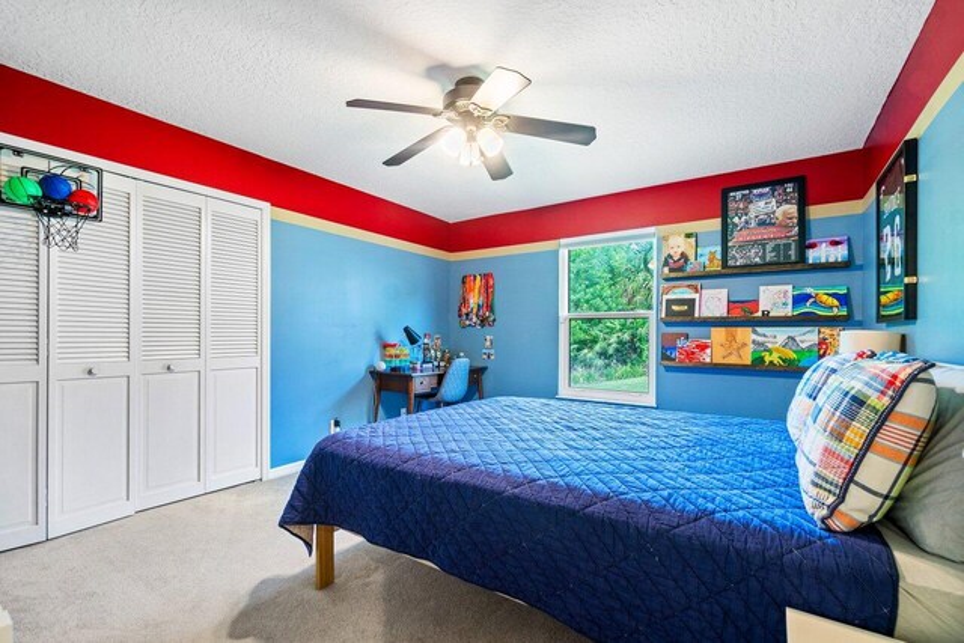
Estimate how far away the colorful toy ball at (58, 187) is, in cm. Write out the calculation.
Opposite edges: (39, 184), (72, 184)
Physical size ~ 17.2 cm
Size in pixels = 72 - 39 = 33 px
Focal length ~ 440 px
Depth = focal length * physical size / size in pixels = 440 * 17.2 / 33 = 229.3 cm
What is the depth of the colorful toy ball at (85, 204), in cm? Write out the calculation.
Opposite edges: (67, 202), (100, 202)
Physical size ~ 17.4 cm
Size in pixels = 100 - 67 = 33 px
Depth = focal length * physical size / size in pixels = 440 * 17.4 / 33 = 232.0 cm
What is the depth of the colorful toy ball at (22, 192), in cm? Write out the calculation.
Opposite edges: (2, 190), (42, 191)
Physical size ~ 20.2 cm
Size in pixels = sqrt((42 - 2)**2 + (191 - 190)**2) = 40 px
Depth = focal length * physical size / size in pixels = 440 * 20.2 / 40 = 222.2 cm
